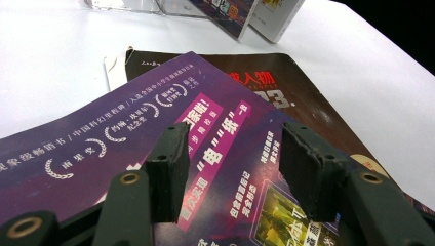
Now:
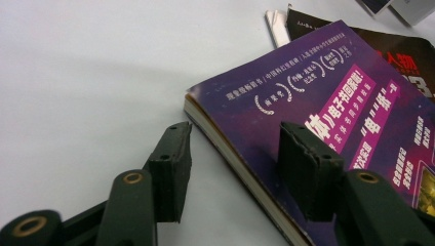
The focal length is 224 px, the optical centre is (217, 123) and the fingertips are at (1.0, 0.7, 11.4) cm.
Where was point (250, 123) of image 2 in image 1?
[25, 196]
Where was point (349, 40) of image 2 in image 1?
[198, 70]
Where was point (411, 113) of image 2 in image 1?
[261, 130]
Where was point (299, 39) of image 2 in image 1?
[129, 82]
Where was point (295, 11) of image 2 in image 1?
[140, 51]
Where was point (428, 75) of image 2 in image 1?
[286, 86]
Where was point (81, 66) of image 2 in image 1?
out of view
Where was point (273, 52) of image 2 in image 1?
[89, 105]
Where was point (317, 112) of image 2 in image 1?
[139, 160]
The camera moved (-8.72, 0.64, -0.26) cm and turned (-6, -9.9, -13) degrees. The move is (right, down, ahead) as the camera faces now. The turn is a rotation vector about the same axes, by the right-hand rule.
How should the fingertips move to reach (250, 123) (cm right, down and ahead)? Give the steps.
Match in image 1: (25, 196)
Lens distortion: small
Without the rotation = (25, 196) rotated by (6, 9.9, 13) degrees = (79, 129)
Disparity in x = 79 - 250 = -171 px
Pixels from centre = 79 - 217 = -138 px
Depth = (focal length * move right - pixels from centre * move ahead) / disparity = (224 * (-8.72) - (-138) * (-0.26)) / (-171) = (-1953.28 - 35.88) / (-171) = -1989.16 / (-171) = 11.6 cm
Right of the camera = (x - centre x) * depth / focal length = (250 - 217) * 11.6 / 224 = 1.7 cm
Down from the camera = (y - centre y) * depth / focal length = (123 - 123) * 11.6 / 224 = 0.0 cm
From the fingertips = (right, down, depth) - fingertips = (1.7, 0.0, 11.6) - (1.0, 0.7, 11.4) = (0.7, -0.7, 0.2) cm
Between the fingers? yes
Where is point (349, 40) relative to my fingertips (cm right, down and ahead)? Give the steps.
Match in image 1: (198, 70)
Lens distortion: small
Without the rotation = (198, 70) rotated by (6, 9.9, 13) degrees = (252, 46)
Disparity in x = 252 - 349 = -97 px
Pixels from centre = 252 - 217 = 35 px
Depth = (focal length * move right - pixels from centre * move ahead) / disparity = (224 * (-8.72) - 35 * (-0.26)) / (-97) = (-1953.28 - (-9.1)) / (-97) = -1944.18 / (-97) = 20.0 cm
Right of the camera = (x - centre x) * depth / focal length = (349 - 217) * 20.0 / 224 = 11.8 cm
Down from the camera = (y - centre y) * depth / focal length = (40 - 123) * 20.0 / 224 = -7.4 cm
From the fingertips = (right, down, depth) - fingertips = (11.8, -7.4, 20.0) - (1.0, 0.7, 11.4) = (10.8, -8.1, 8.6) cm
Between the fingers? no
